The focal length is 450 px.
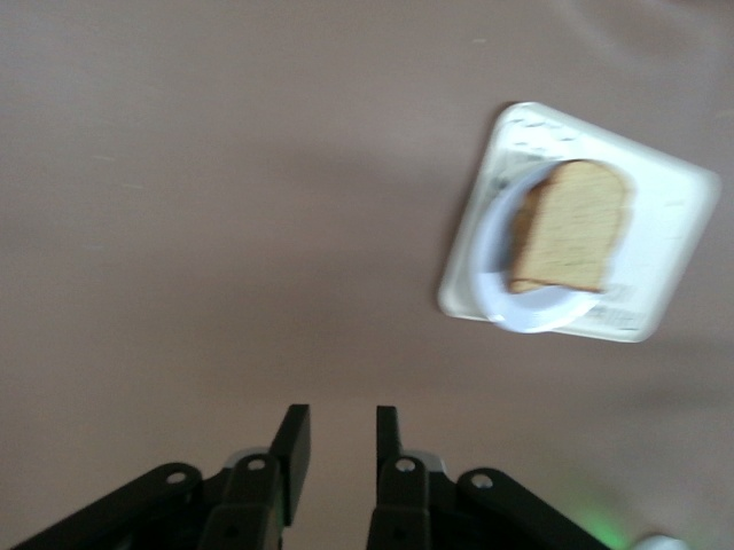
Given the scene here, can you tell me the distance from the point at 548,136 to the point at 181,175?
1.364ft

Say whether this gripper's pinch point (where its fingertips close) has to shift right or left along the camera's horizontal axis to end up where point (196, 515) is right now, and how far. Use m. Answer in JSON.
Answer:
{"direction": "left", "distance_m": 0.032}

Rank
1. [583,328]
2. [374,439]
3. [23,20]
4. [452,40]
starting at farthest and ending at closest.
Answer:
1. [583,328]
2. [374,439]
3. [452,40]
4. [23,20]

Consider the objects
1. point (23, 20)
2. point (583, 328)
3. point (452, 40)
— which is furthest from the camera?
point (583, 328)

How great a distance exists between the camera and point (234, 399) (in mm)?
520

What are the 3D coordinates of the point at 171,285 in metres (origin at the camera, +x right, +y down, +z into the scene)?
(-0.205, 0.006, 0.456)

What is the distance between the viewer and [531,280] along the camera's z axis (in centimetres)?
51.1

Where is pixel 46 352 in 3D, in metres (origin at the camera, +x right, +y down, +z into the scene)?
(-0.324, 0.072, 0.440)

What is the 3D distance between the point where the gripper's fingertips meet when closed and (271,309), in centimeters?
35.0

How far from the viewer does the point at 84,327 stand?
44.3cm

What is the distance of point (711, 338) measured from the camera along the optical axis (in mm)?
762

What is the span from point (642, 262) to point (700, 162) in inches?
6.22

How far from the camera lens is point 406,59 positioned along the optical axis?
17.88 inches

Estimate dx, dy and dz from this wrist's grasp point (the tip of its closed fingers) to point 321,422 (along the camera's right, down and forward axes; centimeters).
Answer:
(-5.2, 12.0, 40.4)

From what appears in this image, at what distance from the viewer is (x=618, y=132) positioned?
563mm

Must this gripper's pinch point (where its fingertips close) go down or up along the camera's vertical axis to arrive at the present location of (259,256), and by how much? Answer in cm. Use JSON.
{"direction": "up", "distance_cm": 8.8}

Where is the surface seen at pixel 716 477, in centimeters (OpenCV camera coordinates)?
(71.7, 41.0, 91.6)

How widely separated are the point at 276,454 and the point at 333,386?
439 millimetres

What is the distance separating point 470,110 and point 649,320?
454mm

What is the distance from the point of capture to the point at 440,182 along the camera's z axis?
51.1cm

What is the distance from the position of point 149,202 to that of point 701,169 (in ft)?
2.34

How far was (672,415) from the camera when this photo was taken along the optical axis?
0.80 m

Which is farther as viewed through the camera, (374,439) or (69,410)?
(374,439)

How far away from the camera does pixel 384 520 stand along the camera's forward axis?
0.294 ft

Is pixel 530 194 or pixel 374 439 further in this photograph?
pixel 374 439

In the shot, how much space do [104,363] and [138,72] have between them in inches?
11.40

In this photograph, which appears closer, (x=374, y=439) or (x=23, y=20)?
(x=23, y=20)
